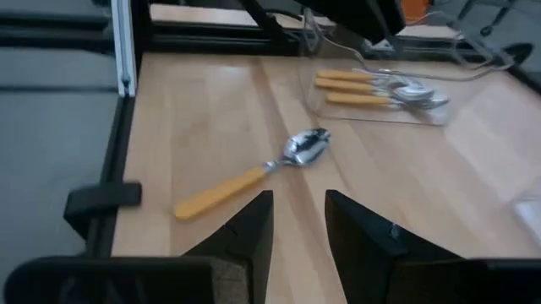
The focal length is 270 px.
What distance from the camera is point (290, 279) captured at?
22.0 centimetres

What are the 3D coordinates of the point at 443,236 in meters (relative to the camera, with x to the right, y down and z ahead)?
(0.168, 0.085, 0.269)

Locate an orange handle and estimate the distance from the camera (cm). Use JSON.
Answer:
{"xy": [254, 172], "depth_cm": 28.2}

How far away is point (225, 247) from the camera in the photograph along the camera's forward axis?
0.202 feet

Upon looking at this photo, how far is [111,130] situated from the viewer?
0.298 meters

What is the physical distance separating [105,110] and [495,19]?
416.6 cm

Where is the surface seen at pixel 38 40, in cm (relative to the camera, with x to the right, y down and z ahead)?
(-33.0, -15.6, 37.8)

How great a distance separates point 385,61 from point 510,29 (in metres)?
3.990

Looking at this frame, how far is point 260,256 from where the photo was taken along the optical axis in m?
0.071

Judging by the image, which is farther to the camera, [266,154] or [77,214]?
[266,154]

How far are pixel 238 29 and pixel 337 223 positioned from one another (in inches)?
17.41

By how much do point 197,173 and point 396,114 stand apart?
0.963 feet

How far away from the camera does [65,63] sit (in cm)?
36.3

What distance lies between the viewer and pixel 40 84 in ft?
1.083

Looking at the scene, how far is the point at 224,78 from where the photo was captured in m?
0.396

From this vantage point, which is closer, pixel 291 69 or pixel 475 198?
pixel 475 198

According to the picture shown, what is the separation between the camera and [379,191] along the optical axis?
29.7cm

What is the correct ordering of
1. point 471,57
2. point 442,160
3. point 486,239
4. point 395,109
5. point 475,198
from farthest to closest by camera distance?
point 471,57 > point 395,109 > point 442,160 > point 475,198 > point 486,239
